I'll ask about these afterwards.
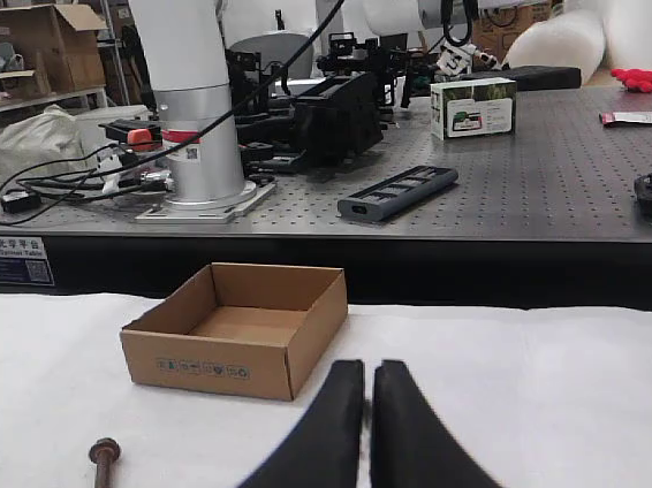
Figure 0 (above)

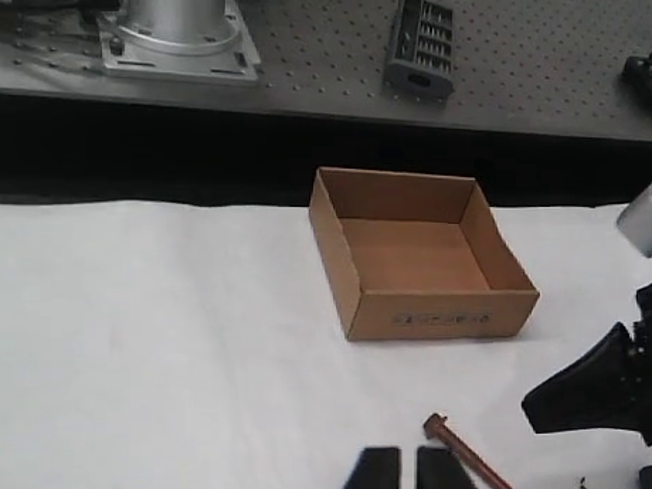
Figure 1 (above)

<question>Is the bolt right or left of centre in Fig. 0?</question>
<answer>Left.</answer>
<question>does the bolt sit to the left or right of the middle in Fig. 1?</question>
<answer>Right.</answer>
